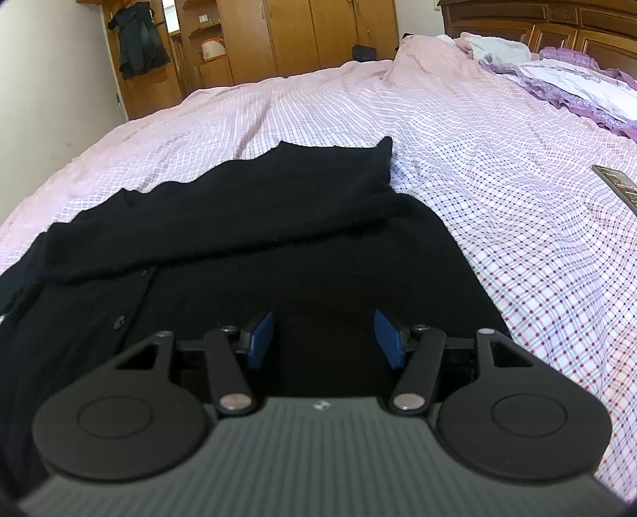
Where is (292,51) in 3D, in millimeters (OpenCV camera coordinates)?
(-281, -1859, 2365)

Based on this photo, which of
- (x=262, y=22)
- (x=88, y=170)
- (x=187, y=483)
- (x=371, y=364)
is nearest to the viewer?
(x=187, y=483)

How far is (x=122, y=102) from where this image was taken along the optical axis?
2.802 meters

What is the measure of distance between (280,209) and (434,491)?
0.236m

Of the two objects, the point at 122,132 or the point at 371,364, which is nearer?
the point at 371,364

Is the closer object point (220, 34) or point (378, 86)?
point (378, 86)

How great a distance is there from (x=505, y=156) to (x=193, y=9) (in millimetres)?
3646

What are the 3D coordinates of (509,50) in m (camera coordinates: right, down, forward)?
(0.782, -0.830, 0.859)

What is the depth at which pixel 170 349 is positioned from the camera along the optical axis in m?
0.076

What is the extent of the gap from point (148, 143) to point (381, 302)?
736mm

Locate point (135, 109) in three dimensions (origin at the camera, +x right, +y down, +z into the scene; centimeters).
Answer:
(-230.5, -171.8, 286.6)

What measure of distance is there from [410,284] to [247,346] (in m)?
0.104

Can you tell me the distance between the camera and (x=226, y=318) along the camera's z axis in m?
0.166

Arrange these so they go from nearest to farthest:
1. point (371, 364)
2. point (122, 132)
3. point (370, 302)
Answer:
point (371, 364) → point (370, 302) → point (122, 132)

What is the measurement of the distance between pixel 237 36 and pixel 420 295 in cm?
301.3

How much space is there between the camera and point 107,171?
0.526 meters

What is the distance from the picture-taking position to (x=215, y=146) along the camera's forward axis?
47.7 cm

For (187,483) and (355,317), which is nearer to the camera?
(187,483)

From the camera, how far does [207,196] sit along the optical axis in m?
0.303

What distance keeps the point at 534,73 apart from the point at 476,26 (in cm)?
104.7

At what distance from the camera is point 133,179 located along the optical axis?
0.441 meters

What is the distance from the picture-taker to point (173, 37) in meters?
2.450

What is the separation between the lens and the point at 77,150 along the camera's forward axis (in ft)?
6.691
